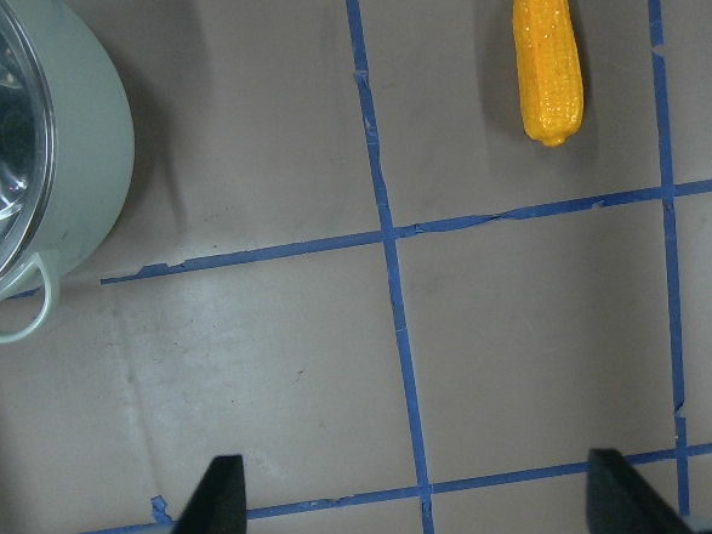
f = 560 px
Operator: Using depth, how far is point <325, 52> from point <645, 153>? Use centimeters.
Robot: around 27.4 centimeters
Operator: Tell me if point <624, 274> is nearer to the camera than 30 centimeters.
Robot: no
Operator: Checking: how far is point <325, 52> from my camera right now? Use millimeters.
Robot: around 446 millimeters
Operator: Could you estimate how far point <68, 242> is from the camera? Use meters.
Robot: around 0.388 meters
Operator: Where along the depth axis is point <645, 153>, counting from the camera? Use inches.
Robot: around 17.8 inches
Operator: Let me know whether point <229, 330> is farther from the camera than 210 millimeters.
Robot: yes
